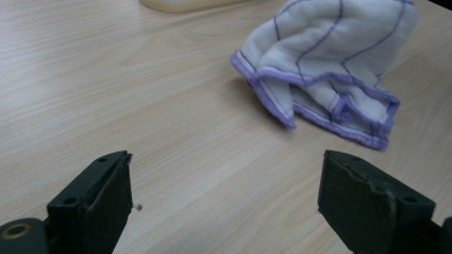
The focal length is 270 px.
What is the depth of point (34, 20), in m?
0.240
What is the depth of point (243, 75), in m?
0.195
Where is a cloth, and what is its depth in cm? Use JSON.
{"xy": [312, 60], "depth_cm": 18.8}
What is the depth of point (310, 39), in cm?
17.8
